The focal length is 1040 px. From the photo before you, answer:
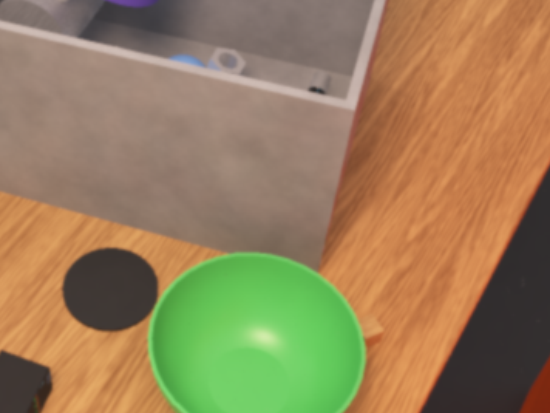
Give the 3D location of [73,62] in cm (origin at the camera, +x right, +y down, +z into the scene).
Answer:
(-15.7, -11.3, 80.0)

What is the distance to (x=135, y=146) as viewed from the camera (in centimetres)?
86.2

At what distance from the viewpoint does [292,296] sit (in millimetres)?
882

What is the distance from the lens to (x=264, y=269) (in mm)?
875

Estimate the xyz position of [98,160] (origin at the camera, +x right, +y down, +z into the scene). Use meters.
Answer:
(-0.152, -0.040, 0.889)

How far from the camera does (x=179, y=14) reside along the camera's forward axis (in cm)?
108.1

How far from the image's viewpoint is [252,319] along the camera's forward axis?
89.3cm

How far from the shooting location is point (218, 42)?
43.31 inches

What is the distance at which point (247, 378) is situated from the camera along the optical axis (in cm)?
87.1

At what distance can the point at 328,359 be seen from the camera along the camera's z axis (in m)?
0.87
